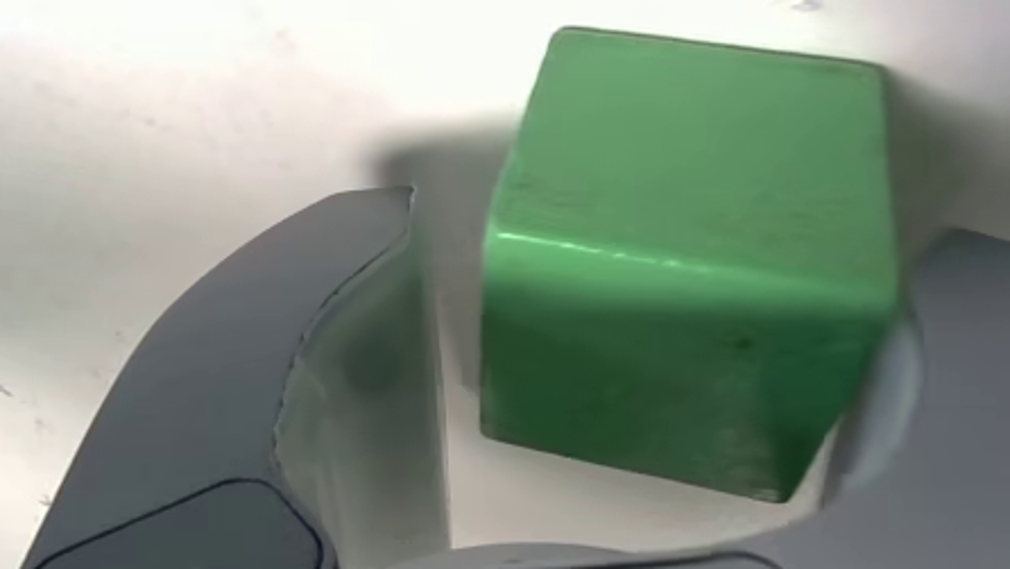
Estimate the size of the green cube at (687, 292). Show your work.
Actual span ~ 5.3 cm
Edge pixels: (665, 476), (718, 46)
Span in the image = sqrt((718 - 665)**2 + (476 - 46)**2) = 433 px
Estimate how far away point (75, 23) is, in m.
0.141
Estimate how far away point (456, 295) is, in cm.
16.2
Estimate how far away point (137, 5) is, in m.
0.134
